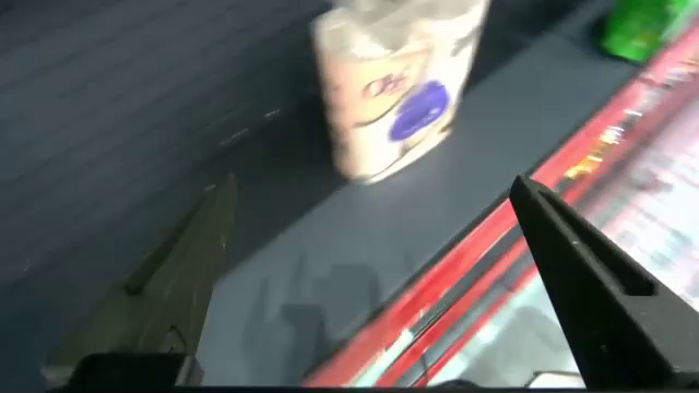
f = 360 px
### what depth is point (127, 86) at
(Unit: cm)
36.2 cm

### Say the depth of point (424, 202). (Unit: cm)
40.2 cm

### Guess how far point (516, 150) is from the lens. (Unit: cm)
42.4 cm

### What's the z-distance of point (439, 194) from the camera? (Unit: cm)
40.5 cm

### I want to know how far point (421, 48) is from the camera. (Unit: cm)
28.3 cm

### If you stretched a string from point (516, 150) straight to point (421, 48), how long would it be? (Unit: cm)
20.9 cm

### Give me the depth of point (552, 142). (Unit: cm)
43.1 cm

